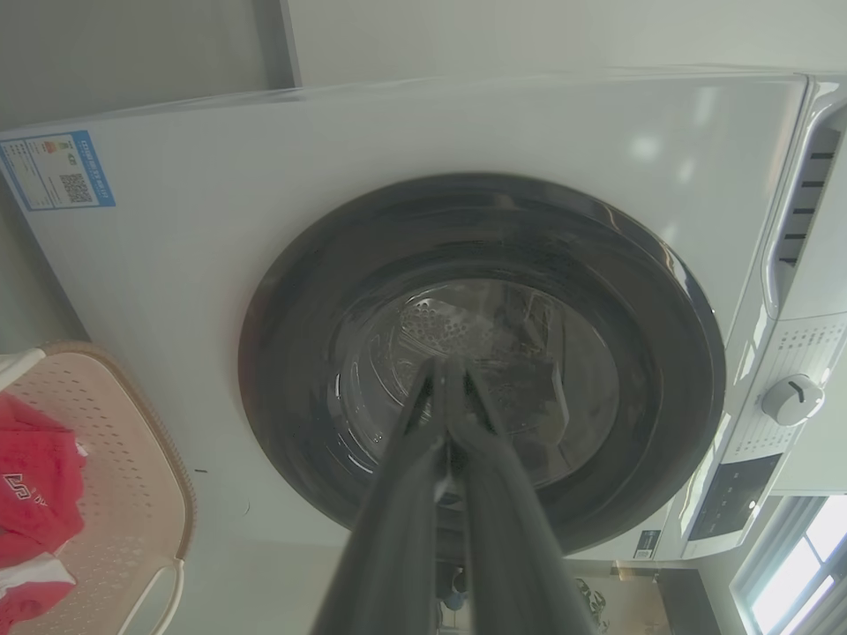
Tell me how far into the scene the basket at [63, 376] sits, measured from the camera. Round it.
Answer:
39 cm
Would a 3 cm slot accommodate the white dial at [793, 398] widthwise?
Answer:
no
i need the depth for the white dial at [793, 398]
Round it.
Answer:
44 cm
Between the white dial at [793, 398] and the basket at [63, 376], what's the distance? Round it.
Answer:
72 cm
